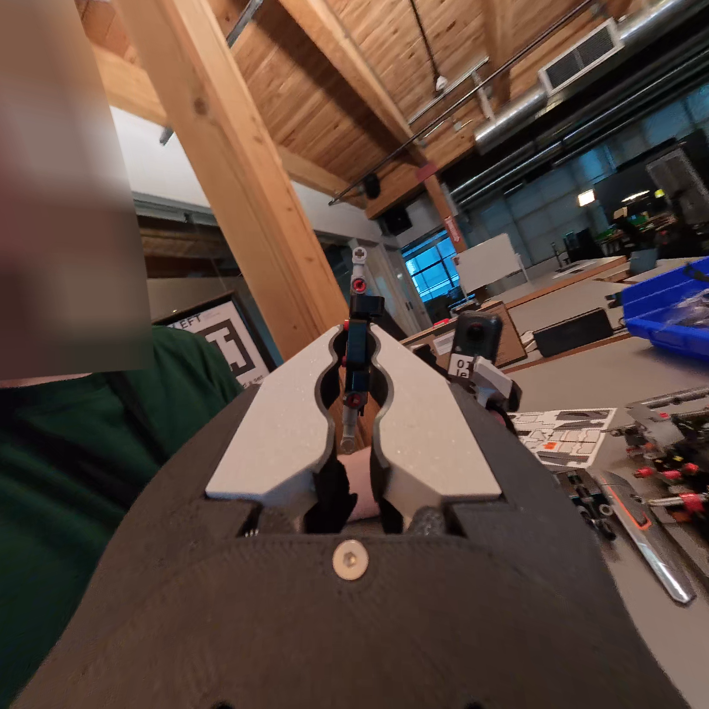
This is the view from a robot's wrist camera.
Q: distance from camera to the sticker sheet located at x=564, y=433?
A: approx. 36.6 cm
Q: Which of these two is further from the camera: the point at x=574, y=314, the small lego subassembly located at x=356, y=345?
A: the point at x=574, y=314
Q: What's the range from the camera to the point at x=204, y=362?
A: approx. 41.7 cm
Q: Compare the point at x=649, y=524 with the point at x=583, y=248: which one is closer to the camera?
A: the point at x=649, y=524
